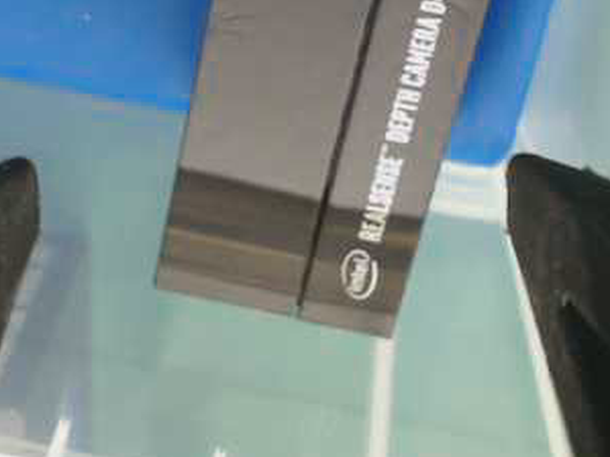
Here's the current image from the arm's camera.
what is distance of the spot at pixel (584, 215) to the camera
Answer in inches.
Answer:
5.3 inches
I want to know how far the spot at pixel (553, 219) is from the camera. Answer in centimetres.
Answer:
14.4 centimetres
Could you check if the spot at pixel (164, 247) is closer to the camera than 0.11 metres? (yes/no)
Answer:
no
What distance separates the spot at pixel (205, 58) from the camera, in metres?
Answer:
0.257 metres
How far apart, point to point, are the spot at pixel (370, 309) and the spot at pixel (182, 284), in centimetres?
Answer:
4.0 centimetres
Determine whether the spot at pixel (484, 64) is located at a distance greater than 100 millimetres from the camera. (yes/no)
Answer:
yes
